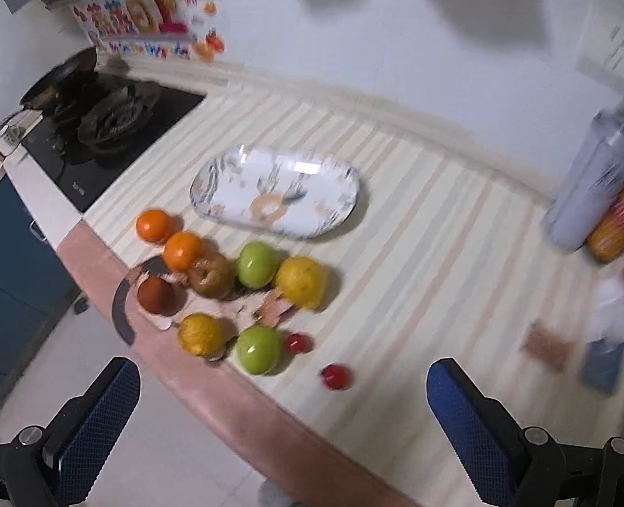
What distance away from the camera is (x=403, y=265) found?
1.548 ft

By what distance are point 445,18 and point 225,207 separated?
45.0cm

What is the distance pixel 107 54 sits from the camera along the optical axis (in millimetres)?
1016

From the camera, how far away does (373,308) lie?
44.7 cm

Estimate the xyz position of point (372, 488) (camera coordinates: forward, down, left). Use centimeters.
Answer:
(33.1, 26.7, -7.5)

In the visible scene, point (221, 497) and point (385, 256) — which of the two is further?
point (221, 497)

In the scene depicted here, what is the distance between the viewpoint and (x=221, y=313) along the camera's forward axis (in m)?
0.471

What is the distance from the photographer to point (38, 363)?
129.7 centimetres

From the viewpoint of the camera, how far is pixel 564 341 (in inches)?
14.91

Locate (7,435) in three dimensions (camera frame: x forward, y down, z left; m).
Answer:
(1.105, 0.953, 1.564)

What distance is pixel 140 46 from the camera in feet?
2.829

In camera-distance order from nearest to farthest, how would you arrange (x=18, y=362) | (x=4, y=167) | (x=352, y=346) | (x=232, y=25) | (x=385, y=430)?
1. (x=385, y=430)
2. (x=352, y=346)
3. (x=232, y=25)
4. (x=4, y=167)
5. (x=18, y=362)

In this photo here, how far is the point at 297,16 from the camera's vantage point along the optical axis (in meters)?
0.516

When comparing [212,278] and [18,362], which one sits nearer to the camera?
[212,278]

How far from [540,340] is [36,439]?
1.657 feet

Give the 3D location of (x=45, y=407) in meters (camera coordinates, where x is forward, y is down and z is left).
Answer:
(1.182, 0.734, 1.247)

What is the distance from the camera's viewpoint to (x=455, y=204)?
51.0 cm

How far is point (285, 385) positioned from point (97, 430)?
0.352m

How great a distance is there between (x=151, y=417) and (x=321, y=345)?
1.076 metres

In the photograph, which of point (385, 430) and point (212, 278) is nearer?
point (385, 430)

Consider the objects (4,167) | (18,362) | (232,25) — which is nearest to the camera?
(232,25)

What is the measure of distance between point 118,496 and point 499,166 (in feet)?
5.235

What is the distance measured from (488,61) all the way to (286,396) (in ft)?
1.714
